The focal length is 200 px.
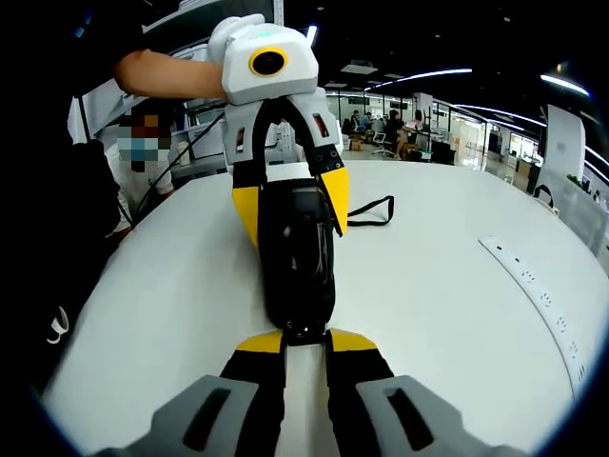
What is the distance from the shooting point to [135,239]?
24.8cm

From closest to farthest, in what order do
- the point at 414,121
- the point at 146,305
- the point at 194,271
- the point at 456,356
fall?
the point at 456,356 < the point at 146,305 < the point at 194,271 < the point at 414,121

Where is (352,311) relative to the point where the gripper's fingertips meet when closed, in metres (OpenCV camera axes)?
(0.029, -0.004, 0.014)

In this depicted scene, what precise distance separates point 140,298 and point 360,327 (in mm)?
210

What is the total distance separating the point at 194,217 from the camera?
0.970ft

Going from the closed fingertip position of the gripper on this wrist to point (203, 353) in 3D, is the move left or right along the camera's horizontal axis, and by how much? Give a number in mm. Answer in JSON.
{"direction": "left", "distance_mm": 77}

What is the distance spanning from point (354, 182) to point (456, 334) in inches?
13.21

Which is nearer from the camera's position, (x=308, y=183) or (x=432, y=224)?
(x=308, y=183)

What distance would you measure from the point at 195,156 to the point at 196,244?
1242 millimetres

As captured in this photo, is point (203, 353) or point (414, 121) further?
point (414, 121)

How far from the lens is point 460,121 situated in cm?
374.9

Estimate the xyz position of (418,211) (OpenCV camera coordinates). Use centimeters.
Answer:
(16.7, -3.4, 27.0)

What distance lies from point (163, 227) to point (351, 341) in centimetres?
33.1

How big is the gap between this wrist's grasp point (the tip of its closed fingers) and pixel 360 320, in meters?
0.04

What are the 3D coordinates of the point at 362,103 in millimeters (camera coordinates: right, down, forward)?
(1584, -3827, 4817)

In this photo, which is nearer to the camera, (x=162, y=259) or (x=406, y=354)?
(x=406, y=354)

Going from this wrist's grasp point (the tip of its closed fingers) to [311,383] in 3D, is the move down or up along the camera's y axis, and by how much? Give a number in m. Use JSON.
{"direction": "down", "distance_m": 0.026}

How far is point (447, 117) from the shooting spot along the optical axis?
400.9cm

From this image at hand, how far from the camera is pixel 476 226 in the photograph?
229 mm

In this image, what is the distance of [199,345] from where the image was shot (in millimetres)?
115

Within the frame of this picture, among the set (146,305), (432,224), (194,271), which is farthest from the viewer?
(432,224)

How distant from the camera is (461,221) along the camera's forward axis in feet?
0.79

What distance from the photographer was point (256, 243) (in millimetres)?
143

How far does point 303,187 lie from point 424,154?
14.815 ft

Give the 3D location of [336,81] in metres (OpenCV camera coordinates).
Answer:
(0.853, -4.563, 4.686)

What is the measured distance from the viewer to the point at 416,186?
37.1cm

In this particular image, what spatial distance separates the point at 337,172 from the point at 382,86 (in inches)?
257.43
